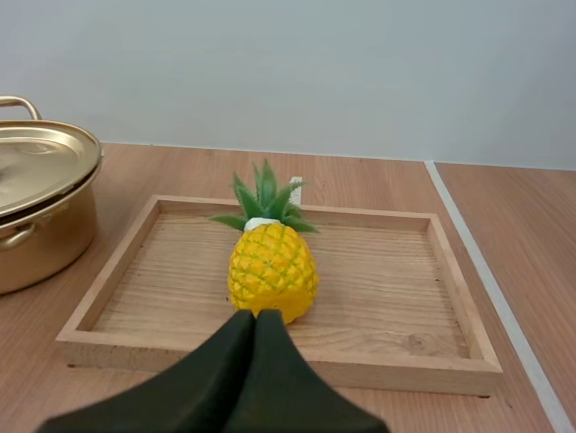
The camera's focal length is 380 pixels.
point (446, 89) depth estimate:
42.3 cm
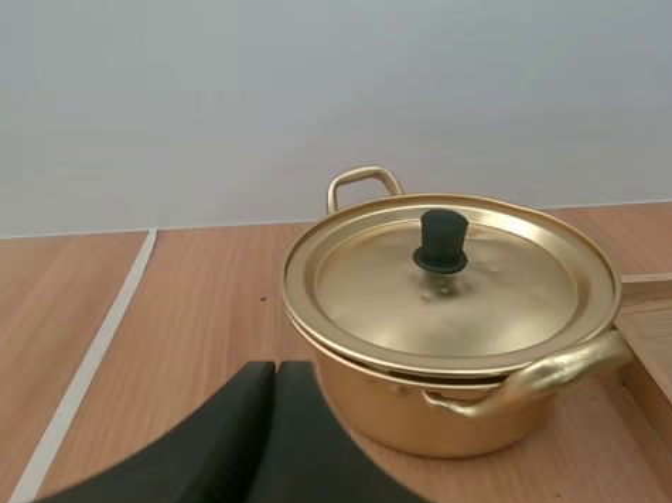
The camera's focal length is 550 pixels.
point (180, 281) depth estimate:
41.8 cm
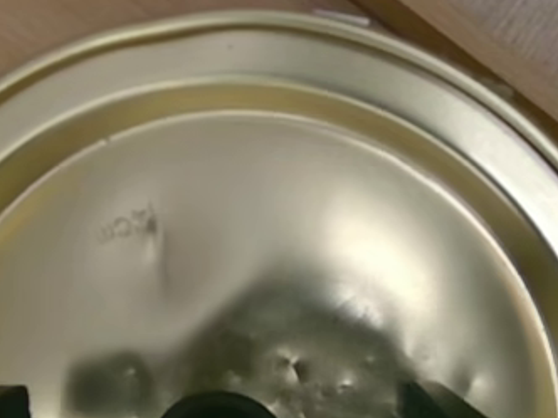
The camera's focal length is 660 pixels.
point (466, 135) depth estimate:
12.2 cm
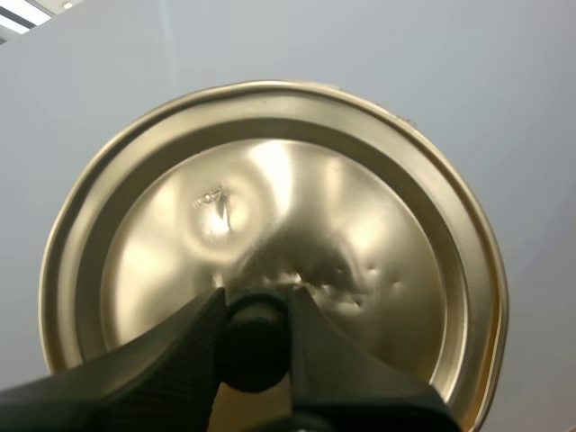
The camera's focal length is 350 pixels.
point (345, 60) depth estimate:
42.4 cm
